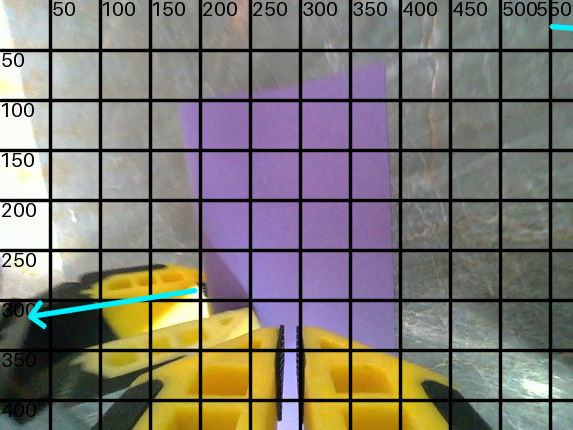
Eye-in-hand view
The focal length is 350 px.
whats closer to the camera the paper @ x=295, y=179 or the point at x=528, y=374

The point at x=528, y=374

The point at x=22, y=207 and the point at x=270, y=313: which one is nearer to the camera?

The point at x=270, y=313

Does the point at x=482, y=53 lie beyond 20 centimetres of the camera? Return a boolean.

False

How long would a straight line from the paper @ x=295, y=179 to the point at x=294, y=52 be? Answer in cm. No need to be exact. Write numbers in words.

Five centimetres

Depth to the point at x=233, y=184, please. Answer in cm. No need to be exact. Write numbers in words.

Fifteen centimetres

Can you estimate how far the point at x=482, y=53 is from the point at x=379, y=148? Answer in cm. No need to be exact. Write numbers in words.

Four centimetres

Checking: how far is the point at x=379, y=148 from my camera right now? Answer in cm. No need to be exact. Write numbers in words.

Eleven centimetres

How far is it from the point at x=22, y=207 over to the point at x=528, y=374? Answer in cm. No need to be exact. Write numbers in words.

Seventy-one centimetres

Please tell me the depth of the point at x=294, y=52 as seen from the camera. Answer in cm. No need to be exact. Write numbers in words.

Thirteen centimetres

